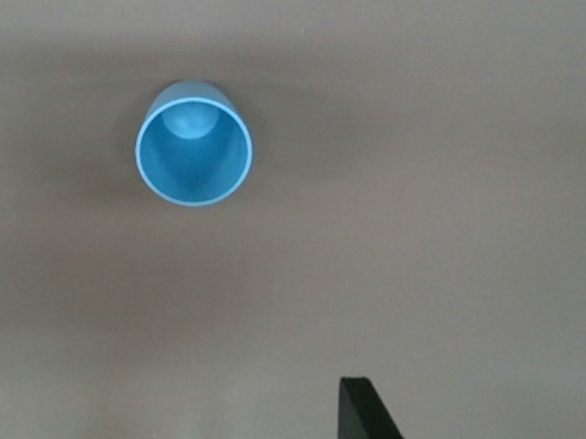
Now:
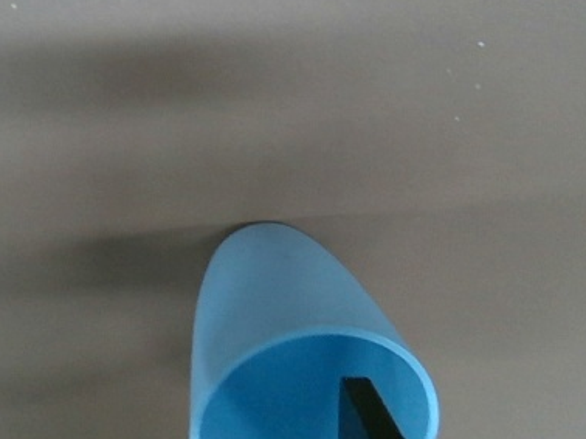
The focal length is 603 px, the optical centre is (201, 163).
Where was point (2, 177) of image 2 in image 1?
[46, 38]
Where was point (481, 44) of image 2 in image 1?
out of view
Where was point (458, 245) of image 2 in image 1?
[302, 106]
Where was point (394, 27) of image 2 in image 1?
out of view
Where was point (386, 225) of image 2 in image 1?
[261, 89]
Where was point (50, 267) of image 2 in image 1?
[68, 95]
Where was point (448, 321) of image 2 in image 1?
[297, 155]
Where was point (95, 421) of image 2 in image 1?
[85, 196]
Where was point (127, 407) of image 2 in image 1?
[104, 189]
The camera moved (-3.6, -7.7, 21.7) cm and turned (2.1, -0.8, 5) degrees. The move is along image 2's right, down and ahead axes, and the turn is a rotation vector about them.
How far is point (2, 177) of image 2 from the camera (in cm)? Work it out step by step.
Match in image 1: (46, 38)
Lens distortion: small
Without the rotation = (46, 38) rotated by (-2.1, 0.8, -5) degrees = (47, 75)
Disparity in y = 75 - 177 = -102 px
Pixels from centre = 75 - 163 = -88 px
Depth = (focal length * move down - pixels from centre * move ahead) / disparity = (603 * (-7.7) - (-88) * 21.7) / (-102) = (-4643.1 - (-1909.6)) / (-102) = -2733.5 / (-102) = 26.8 cm
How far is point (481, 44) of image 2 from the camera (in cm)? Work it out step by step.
Match in image 1: out of view, so can't triangulate
Estimated depth ~ 26.0 cm
